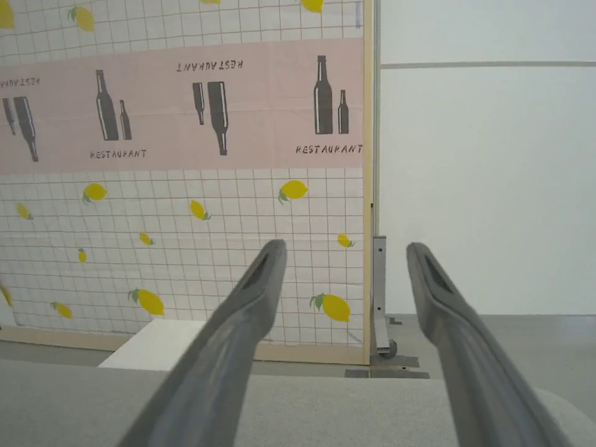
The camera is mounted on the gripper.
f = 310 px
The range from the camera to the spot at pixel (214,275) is 95 centimetres.
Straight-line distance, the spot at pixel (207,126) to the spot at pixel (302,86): 27 centimetres.
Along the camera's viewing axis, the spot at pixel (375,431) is 34 centimetres out.
